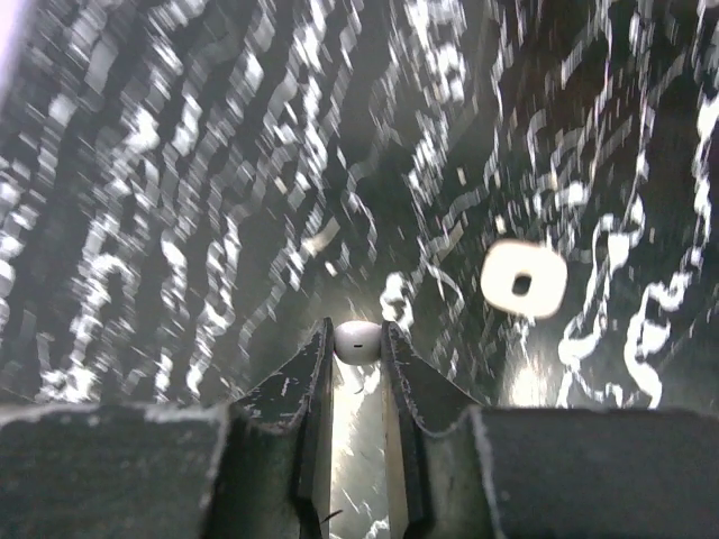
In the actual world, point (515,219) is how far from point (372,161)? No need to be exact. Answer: approximately 0.12 m
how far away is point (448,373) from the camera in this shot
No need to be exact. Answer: approximately 0.32 m
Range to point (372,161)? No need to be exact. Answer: approximately 0.36 m
